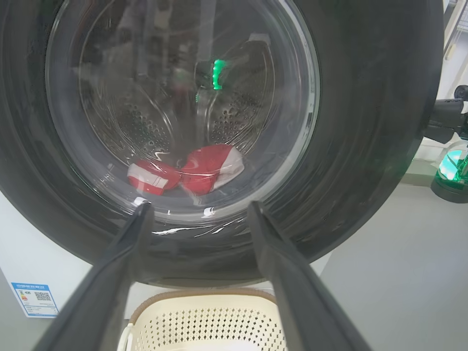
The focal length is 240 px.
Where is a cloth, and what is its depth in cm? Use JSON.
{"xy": [214, 166], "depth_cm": 40.2}
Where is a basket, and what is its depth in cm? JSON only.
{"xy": [210, 320], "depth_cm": 49.0}
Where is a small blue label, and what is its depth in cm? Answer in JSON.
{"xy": [35, 296], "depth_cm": 45.9}
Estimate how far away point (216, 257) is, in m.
0.36
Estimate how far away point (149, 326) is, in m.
0.45
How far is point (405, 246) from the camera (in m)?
0.87
